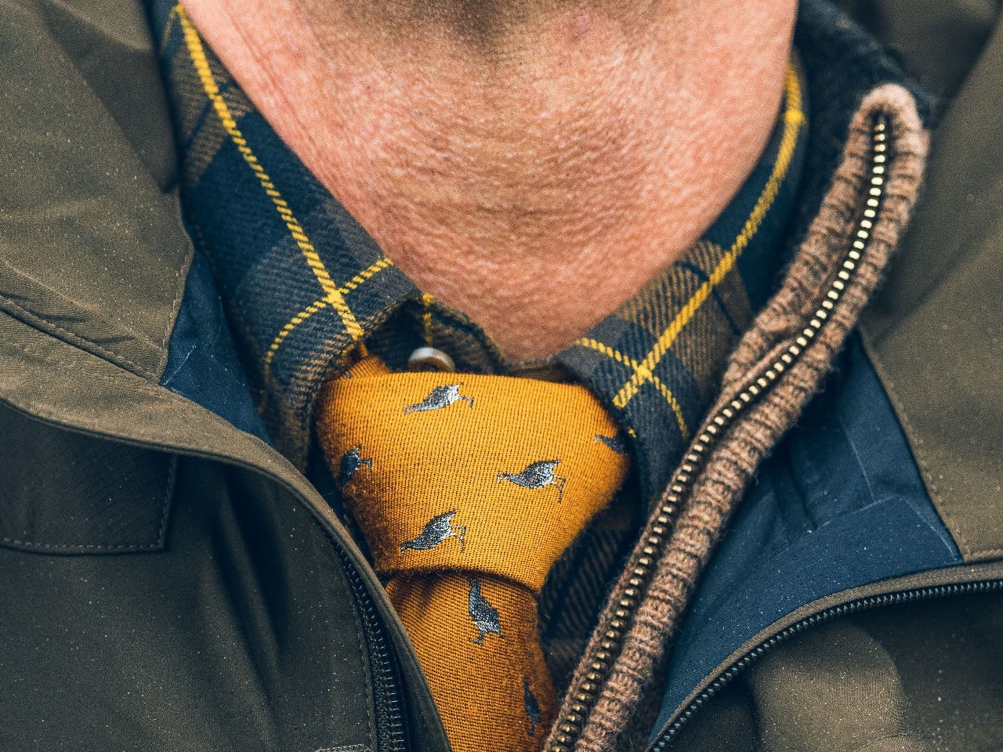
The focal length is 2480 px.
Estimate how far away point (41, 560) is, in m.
0.427
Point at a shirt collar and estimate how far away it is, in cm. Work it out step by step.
Position in the image: (380, 309)
Endpoints: (184, 214), (743, 331)
Size in pixels = √((743 - 184)² + (331 - 214)²) = 571 px
True size ≈ 11.0 cm
Depth = focal length · true size / size in pixels = 2480 · 11.0 / 571 = 47.8 cm
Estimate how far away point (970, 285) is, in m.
0.496
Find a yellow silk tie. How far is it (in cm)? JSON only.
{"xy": [471, 540], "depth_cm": 46.1}
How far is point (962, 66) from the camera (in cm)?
54.0
